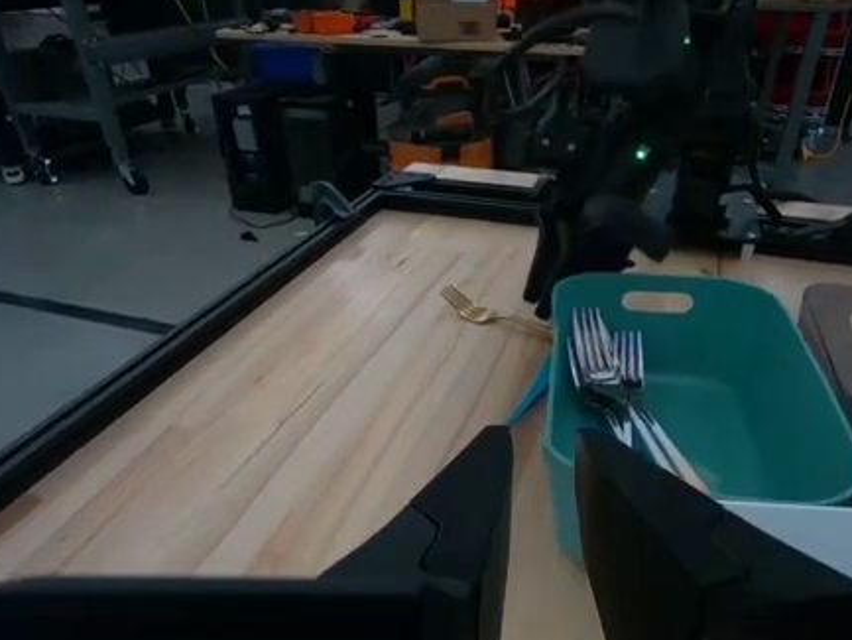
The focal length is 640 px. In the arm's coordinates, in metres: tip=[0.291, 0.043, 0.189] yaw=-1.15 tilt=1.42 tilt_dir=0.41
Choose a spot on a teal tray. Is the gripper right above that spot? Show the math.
Teal tray: pixel (736, 392)
Spot straight below the gripper: below the image
Error right in the image ≈ 0.164 m
Error up in the image ≈ 0.291 m
Image right, in the arm's axes = (cos(yaw), sin(yaw)) = (cos(-1.15), sin(-1.15)) = (0.408, -0.913)
Image up, in the arm's axes = (-sin(yaw), cos(yaw)) = (0.913, 0.408)
Move = error right · image right + error up · image up = 0.164 · (0.408, -0.913) + 0.291 · (0.913, 0.408) = (0.333, -0.031) m
Goal = tip + move = (0.291, 0.043) + (0.333, -0.031) = (0.624, 0.012) m
Distance to move = √(0.333² + (-0.031)²) = 0.334 m
Lined up (within 0.02 m)? 0.334 ≥ 0.02, so no
